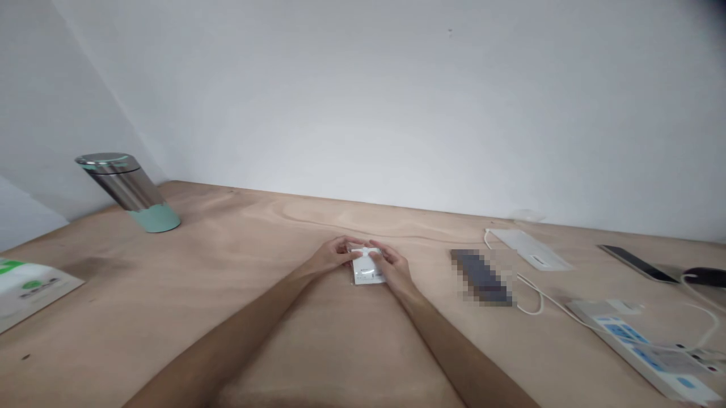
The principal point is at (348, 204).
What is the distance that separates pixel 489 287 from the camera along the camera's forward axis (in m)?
0.45

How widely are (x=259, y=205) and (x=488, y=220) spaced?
864 mm

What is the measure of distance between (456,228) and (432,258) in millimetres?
226

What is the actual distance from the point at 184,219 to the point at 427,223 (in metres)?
0.72

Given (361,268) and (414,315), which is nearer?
(414,315)

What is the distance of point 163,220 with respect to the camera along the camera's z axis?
0.40m

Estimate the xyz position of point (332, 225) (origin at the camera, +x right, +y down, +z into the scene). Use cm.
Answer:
(-4.8, 8.0, 52.5)

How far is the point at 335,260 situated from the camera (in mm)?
356

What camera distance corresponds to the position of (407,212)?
2.172 ft

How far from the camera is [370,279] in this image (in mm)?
374

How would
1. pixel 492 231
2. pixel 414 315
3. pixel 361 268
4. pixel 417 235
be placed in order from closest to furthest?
pixel 414 315 < pixel 361 268 < pixel 417 235 < pixel 492 231

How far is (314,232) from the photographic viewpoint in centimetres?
48.9

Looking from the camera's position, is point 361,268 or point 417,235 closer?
point 361,268

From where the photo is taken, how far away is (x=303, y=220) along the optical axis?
52.4 centimetres

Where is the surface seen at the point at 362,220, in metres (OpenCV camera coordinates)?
(0.044, 0.068, 0.566)

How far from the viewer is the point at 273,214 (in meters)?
0.53

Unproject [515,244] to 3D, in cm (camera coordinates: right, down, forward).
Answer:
(55.3, 17.6, 59.1)

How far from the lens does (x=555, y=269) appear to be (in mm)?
510

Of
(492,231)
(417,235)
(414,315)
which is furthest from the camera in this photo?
(492,231)

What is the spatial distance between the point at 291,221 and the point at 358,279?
0.900 feet

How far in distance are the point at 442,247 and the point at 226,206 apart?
2.181 ft

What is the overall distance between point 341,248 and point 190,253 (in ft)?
1.05
